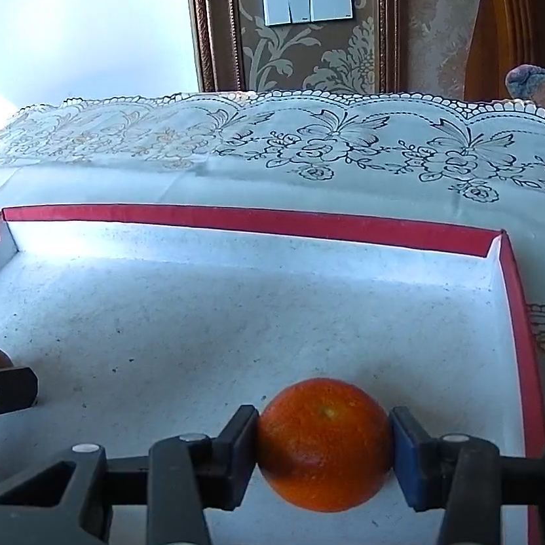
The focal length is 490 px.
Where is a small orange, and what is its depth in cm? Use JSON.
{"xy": [325, 442], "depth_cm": 12.0}
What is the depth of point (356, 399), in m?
0.131
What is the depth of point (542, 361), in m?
0.202
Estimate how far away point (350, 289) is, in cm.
24.2
